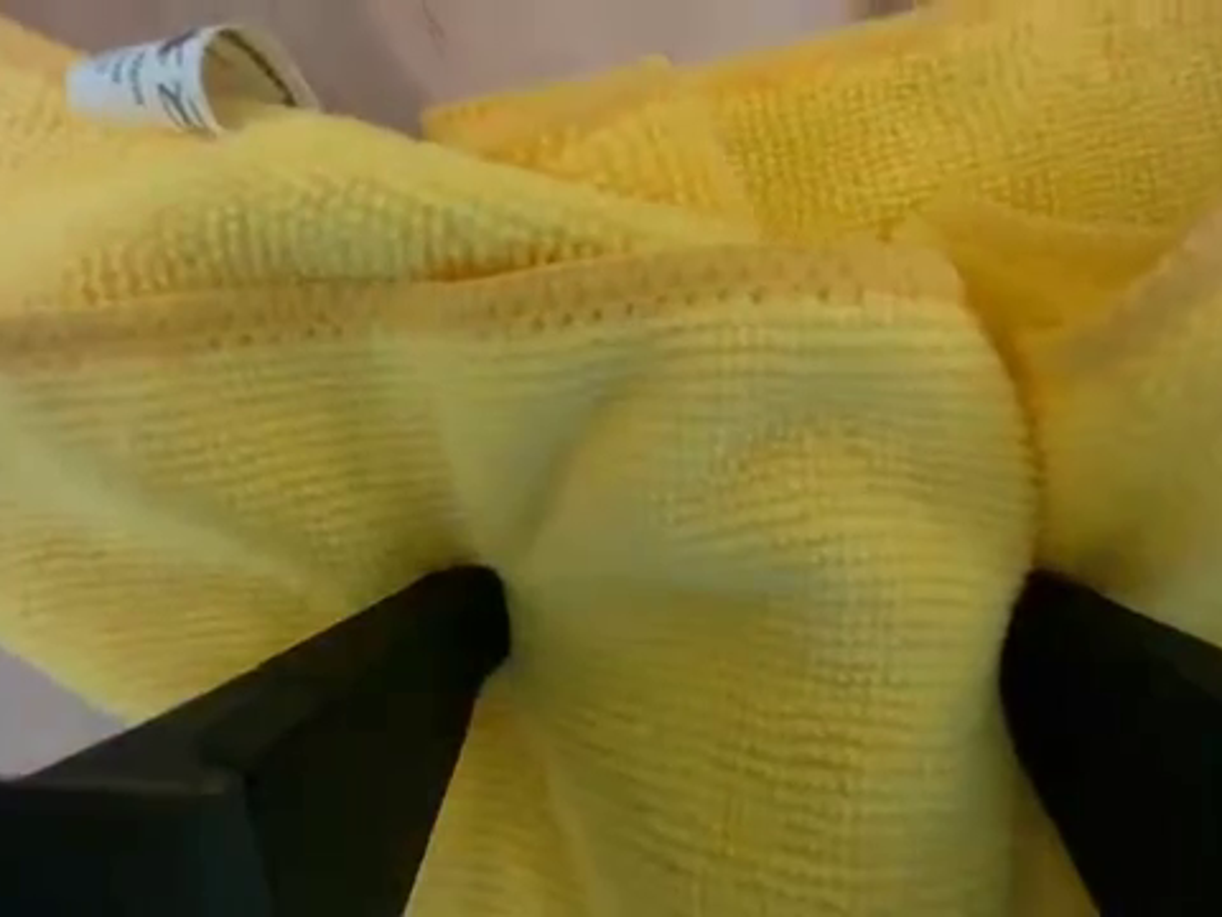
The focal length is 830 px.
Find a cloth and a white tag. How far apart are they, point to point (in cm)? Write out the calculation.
Cloth: pixel (749, 587), depth ≈ 8.4 cm
White tag: pixel (184, 72), depth ≈ 8.7 cm
Gap across the image ≈ 8.0 cm
Depth gap = 8.7 − 8.4 = 0.3 cm
Total distance = √(gap across the image² + depth gap²) = √(8.0² + 0.3²) = 8.0 cm
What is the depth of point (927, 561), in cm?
8.4
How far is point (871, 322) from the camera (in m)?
0.080
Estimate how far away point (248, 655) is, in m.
0.099
